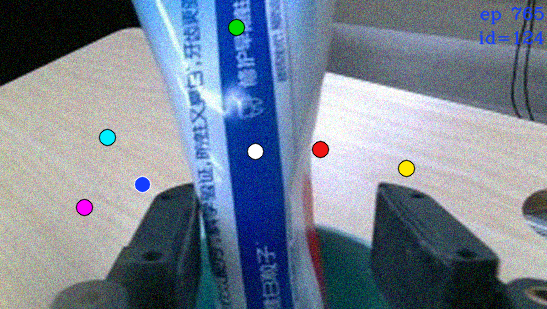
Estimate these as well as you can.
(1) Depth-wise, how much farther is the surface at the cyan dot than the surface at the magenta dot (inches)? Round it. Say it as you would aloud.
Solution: Three inches.
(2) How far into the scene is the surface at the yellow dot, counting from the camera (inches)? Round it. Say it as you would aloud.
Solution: Twelve inches.
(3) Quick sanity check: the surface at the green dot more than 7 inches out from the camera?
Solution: No.
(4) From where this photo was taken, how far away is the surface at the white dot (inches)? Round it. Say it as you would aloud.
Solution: Three inches.
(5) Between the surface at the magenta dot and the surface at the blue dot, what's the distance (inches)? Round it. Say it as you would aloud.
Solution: Two inches.
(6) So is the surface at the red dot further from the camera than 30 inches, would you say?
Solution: No.
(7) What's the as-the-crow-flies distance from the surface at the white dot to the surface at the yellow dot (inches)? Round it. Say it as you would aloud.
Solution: Ten inches.
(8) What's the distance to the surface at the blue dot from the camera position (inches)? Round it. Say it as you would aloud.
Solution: Thirteen inches.
